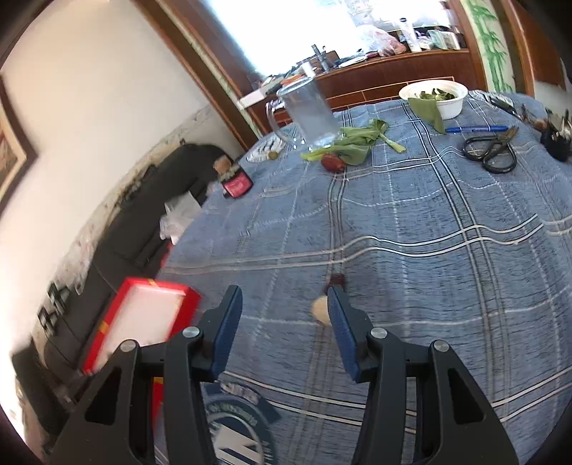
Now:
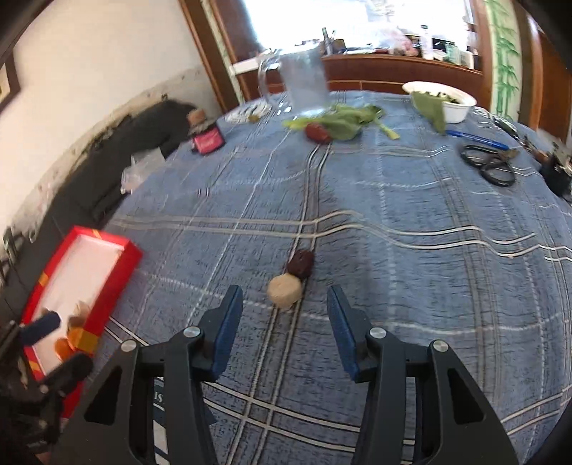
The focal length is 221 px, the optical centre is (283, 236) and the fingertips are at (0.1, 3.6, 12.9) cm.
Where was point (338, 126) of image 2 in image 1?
[349, 151]
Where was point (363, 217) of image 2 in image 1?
[379, 238]
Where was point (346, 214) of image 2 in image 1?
[366, 239]
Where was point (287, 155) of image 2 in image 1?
[311, 189]
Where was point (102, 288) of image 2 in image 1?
[171, 329]
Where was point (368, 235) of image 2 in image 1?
[385, 254]
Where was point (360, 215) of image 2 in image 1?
[377, 237]
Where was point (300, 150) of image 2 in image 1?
[320, 182]
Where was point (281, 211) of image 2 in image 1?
[314, 243]
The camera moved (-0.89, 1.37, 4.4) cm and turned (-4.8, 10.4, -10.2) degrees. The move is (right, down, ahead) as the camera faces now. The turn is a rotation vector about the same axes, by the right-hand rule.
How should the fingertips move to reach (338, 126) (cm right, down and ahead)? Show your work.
Same point in image 1: (349, 151)
Lens distortion: too large to triangulate
Depth by eye ≈ 28.8 cm
Right of the camera ≈ 8.1 cm
Down from the camera ≈ -16.3 cm
Offset = (right, down, depth) - fingertips = (8.1, -16.3, 28.8) - (0.1, 3.6, 12.9) = (8.0, -19.9, 15.9) cm
Between the fingers? no
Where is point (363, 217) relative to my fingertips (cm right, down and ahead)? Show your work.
Same point in image 1: (379, 238)
Lens distortion: too large to triangulate
Depth by eye ≈ 16.7 cm
Right of the camera ≈ 6.4 cm
Down from the camera ≈ -1.5 cm
Offset = (right, down, depth) - fingertips = (6.4, -1.5, 16.7) - (0.1, 3.6, 12.9) = (6.3, -5.1, 3.8) cm
Between the fingers? no
